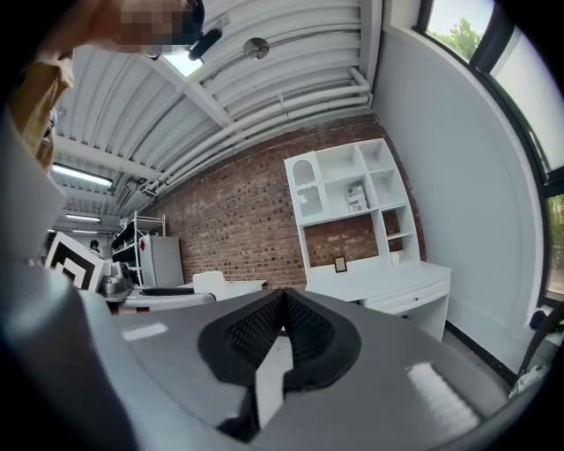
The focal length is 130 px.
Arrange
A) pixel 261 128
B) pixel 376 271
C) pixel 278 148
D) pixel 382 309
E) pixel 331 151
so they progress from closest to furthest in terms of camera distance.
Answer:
pixel 382 309 < pixel 376 271 < pixel 331 151 < pixel 261 128 < pixel 278 148

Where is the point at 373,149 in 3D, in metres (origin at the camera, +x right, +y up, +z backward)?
(0.880, 0.705, -1.064)

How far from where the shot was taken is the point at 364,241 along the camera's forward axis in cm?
119.3

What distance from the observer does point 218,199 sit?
178.3cm

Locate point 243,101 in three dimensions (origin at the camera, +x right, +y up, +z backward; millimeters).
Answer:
(-516, 1545, -1333)

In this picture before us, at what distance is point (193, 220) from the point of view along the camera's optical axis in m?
1.91

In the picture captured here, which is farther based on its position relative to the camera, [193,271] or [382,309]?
[193,271]

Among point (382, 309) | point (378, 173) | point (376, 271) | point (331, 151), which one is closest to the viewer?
point (382, 309)

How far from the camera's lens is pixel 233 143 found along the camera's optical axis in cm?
153.6

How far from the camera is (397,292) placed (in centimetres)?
54.3

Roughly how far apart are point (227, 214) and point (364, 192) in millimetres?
1617

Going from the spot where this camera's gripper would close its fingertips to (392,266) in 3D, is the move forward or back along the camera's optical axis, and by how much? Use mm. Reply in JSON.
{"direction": "forward", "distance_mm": 741}

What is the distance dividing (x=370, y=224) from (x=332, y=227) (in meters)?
0.39

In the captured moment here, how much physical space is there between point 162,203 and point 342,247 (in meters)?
3.48

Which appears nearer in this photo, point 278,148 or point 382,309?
point 382,309

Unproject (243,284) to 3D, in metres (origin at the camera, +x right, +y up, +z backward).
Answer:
(-0.449, -0.712, -1.379)

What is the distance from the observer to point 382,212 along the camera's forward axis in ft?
3.70

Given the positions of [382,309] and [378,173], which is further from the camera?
[378,173]

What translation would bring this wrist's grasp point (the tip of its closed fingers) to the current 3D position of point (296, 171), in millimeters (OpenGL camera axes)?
(124, 501, -1043)

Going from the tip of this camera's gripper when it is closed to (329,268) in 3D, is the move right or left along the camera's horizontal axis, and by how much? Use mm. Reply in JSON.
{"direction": "right", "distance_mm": 443}

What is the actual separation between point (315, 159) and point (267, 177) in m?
0.68

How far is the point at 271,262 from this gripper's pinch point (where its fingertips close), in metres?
1.42

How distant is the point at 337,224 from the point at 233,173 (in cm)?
151.1

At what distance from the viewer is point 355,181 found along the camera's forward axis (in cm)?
112.7

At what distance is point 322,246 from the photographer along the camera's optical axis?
131.4 centimetres

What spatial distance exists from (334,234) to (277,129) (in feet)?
4.63

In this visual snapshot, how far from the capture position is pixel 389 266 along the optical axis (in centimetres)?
85.5
